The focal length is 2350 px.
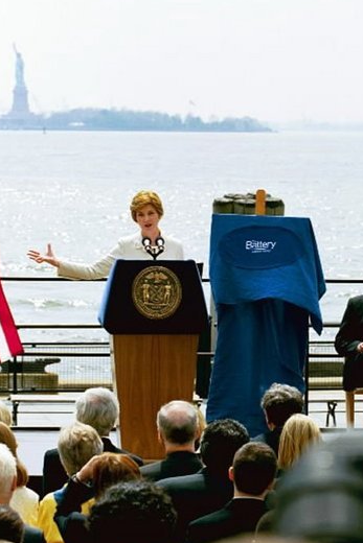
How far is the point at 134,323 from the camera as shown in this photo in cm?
1145

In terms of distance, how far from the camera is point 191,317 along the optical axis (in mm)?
11459

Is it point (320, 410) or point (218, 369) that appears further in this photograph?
point (320, 410)

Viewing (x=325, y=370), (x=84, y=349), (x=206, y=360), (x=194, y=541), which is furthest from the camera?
(x=84, y=349)

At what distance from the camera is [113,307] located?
37.2 ft

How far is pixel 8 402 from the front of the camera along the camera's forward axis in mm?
17400

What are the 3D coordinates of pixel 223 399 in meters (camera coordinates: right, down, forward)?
(0.21, 0.66, 12.05)

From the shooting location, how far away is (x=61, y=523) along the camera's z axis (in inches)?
283

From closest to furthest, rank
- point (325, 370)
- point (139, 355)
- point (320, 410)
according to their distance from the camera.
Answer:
point (139, 355) → point (320, 410) → point (325, 370)

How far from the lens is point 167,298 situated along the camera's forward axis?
37.2 ft

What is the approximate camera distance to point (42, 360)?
99.3 ft

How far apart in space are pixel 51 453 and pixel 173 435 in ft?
2.55

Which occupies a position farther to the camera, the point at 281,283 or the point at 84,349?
the point at 84,349

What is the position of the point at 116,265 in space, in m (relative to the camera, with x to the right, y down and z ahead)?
(-0.31, -0.03, 11.27)

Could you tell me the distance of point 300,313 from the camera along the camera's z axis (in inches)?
473

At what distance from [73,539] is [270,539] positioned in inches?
218

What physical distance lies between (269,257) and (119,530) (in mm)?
6316

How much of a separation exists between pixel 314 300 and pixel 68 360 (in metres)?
40.8

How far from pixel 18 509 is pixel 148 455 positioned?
12.1ft

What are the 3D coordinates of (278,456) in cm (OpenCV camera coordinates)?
(33, 64, 808)

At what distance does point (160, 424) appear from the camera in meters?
8.27

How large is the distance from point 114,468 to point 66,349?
162 feet

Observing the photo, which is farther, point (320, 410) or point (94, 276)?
point (320, 410)
